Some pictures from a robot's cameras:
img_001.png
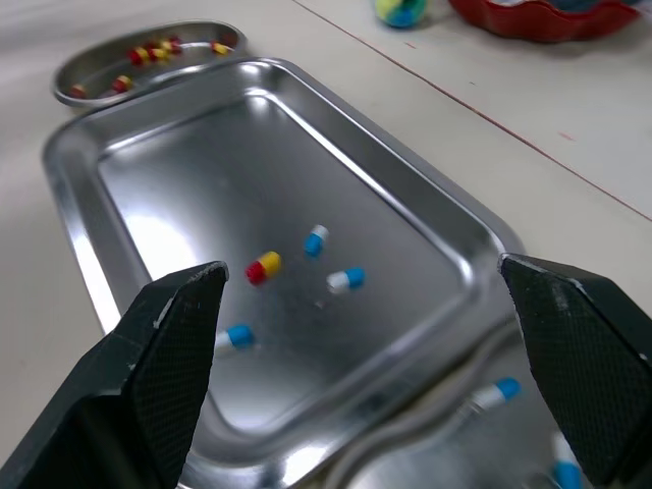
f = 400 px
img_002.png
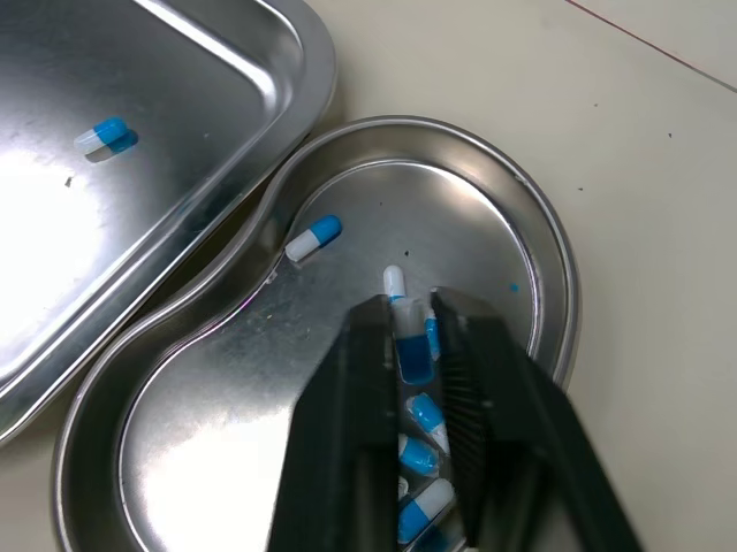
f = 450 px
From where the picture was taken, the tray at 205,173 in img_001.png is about 29.5 cm away.
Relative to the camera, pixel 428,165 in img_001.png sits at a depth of 25.9 cm.
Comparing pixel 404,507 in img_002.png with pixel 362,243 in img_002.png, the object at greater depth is pixel 362,243 in img_002.png.
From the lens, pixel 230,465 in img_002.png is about 13.9 cm away.
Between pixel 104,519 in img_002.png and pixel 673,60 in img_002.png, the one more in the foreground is pixel 104,519 in img_002.png.
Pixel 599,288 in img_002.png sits 15.8 cm from the camera.
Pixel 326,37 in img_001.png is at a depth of 41.7 cm.
